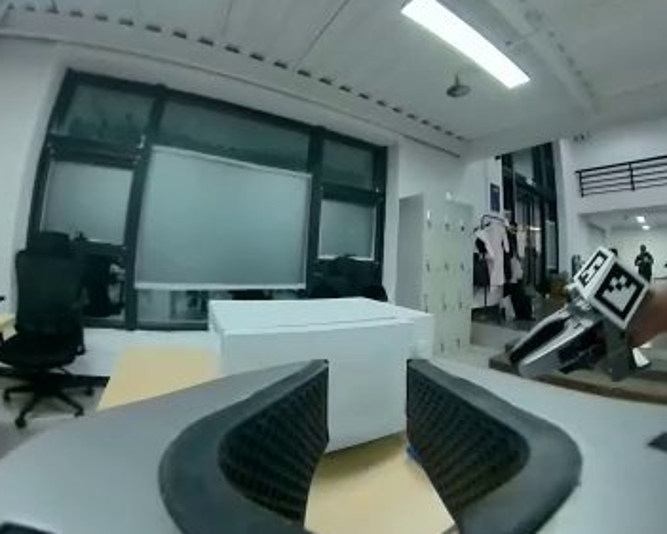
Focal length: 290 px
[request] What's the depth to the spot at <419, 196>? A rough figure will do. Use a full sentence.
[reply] The camera depth at the spot at <419, 196> is 3.0 m.
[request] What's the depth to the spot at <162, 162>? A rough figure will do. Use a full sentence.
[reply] The camera depth at the spot at <162, 162> is 2.5 m.
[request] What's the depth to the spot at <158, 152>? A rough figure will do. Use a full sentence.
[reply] The camera depth at the spot at <158, 152> is 2.4 m.
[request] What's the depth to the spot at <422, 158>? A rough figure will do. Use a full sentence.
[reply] The camera depth at the spot at <422, 158> is 3.4 m.
